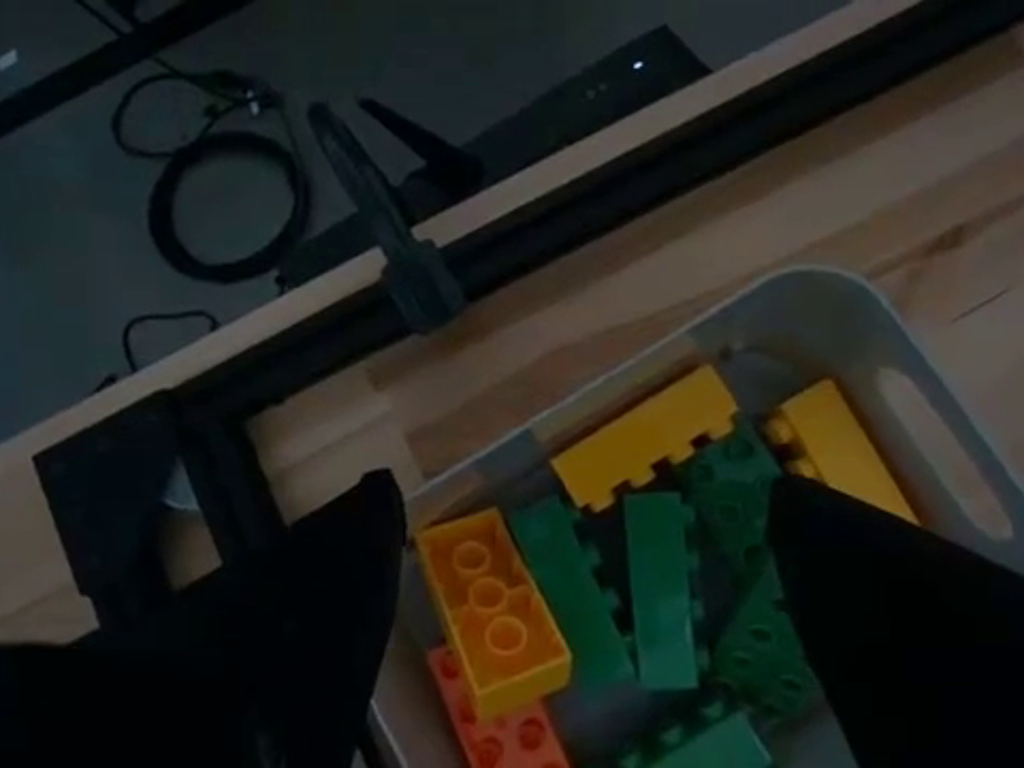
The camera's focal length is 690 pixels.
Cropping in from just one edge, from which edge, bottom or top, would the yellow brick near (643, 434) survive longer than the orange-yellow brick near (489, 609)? bottom
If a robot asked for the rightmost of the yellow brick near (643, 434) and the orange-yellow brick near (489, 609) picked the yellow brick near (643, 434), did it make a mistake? no
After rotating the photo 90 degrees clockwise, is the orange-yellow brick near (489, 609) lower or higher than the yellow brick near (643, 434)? higher
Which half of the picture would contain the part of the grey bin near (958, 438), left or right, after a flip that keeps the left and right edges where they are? right
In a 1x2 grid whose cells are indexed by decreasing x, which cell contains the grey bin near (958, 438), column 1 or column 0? column 0
